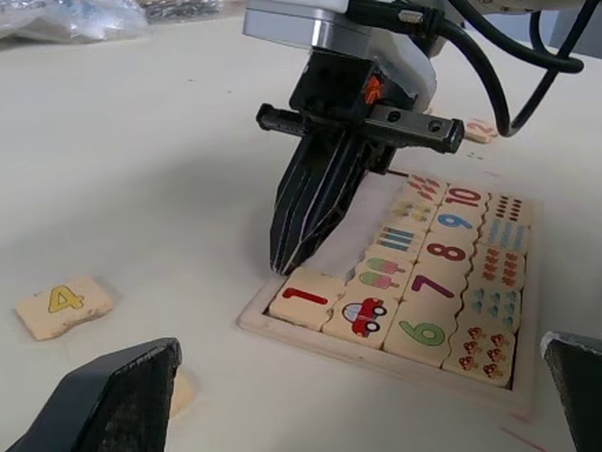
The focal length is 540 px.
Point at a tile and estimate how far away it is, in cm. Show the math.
Location: (79, 301)
Endpoints: (25, 325), (103, 289)
Span in pixels = sqrt((103 - 25)**2 + (325 - 289)**2) = 86 px
Real span ~ 3.7 cm
Depth = focal length * real span / span in pixels = 540 * 3.7 / 86 = 23.2 cm
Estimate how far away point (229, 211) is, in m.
0.332
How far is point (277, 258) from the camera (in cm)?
27.1
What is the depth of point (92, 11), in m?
0.612
